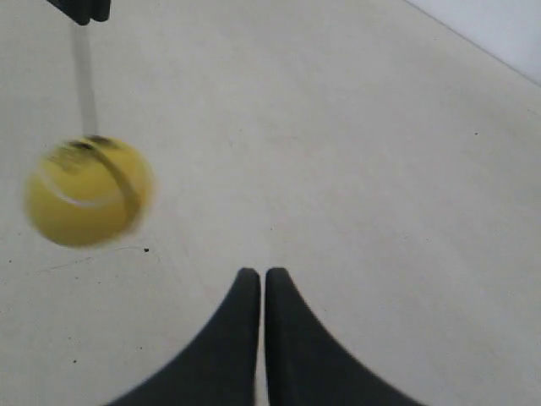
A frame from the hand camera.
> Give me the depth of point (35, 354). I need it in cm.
~26.7 cm.
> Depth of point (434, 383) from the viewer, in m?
~0.269 m.
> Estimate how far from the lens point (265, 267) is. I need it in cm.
~32.3 cm.
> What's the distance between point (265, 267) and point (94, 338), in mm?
~127 mm.
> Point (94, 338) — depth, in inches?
~10.9 in.
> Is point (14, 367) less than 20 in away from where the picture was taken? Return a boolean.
True
